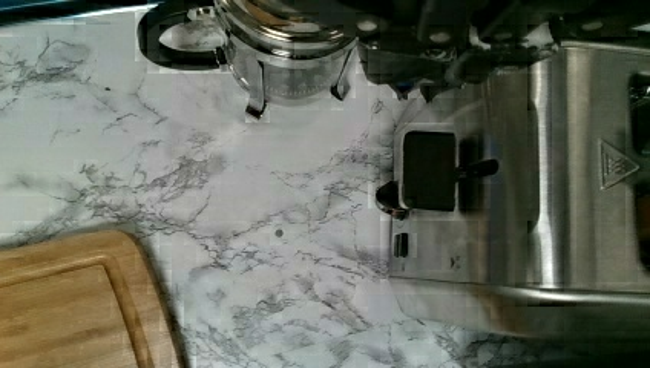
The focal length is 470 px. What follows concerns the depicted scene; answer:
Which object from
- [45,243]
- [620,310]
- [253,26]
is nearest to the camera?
[620,310]

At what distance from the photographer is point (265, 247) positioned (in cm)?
36.2

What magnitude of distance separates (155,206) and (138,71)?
0.353 ft

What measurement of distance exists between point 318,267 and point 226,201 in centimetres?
8.7

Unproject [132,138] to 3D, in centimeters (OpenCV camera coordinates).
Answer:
(-15.3, -3.1, 36.3)

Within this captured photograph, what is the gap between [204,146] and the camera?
1.210ft

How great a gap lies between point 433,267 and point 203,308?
0.181m

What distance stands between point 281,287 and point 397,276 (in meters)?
0.092

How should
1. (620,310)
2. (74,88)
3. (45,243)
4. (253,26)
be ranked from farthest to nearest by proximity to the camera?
(74,88) → (45,243) → (253,26) → (620,310)

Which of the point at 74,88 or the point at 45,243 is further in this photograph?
the point at 74,88

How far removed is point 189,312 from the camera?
1.136 feet

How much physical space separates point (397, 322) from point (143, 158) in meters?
0.232

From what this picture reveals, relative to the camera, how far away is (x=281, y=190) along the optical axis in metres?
0.371

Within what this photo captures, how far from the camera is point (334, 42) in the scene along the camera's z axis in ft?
0.876

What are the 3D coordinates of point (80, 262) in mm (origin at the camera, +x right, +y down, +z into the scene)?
(-172, 57, 325)

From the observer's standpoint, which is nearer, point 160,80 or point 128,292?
point 128,292

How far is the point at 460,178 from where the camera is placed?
0.227 m

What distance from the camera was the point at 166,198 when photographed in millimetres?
358

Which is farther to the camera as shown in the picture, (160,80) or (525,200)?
(160,80)

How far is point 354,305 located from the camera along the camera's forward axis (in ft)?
1.191

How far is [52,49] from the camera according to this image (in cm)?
36.6

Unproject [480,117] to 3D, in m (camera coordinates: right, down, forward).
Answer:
(0.070, -0.029, 0.224)

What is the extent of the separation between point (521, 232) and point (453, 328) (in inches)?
7.61
